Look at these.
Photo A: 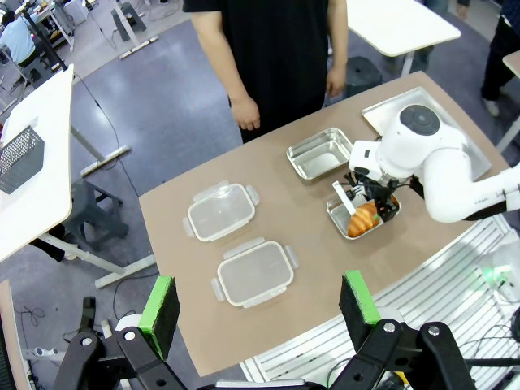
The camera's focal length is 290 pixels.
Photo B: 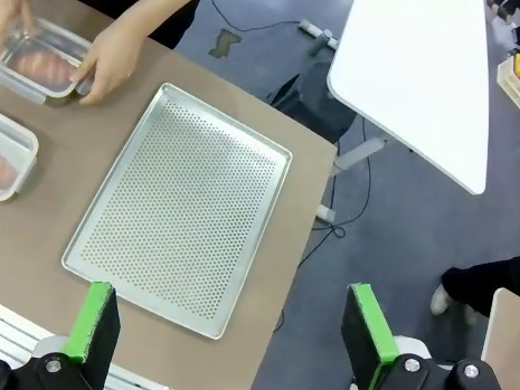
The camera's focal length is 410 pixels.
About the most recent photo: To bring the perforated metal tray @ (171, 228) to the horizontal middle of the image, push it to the right.
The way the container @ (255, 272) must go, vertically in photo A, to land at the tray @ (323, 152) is up.
